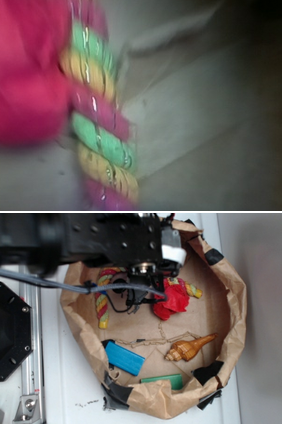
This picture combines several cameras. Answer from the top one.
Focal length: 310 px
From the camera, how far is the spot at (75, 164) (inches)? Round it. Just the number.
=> 4
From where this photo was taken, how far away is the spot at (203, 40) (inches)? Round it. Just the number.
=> 5
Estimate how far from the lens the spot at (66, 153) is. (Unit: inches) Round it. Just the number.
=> 4
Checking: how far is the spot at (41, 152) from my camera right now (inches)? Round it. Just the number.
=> 4
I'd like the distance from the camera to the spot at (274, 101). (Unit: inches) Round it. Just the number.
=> 5
